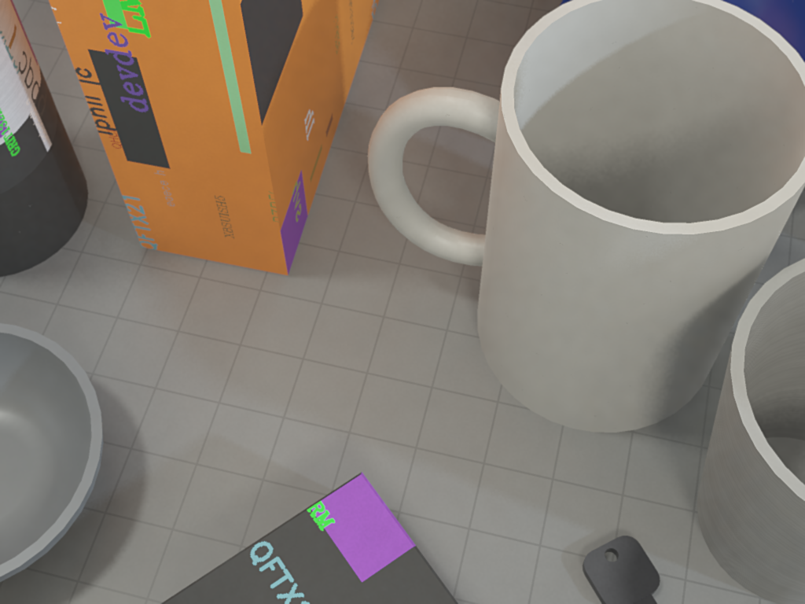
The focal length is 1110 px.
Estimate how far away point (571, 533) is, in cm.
32.4
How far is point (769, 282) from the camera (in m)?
0.27
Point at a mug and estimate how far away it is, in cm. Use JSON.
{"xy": [634, 149], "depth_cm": 33.7}
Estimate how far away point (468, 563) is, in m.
0.32
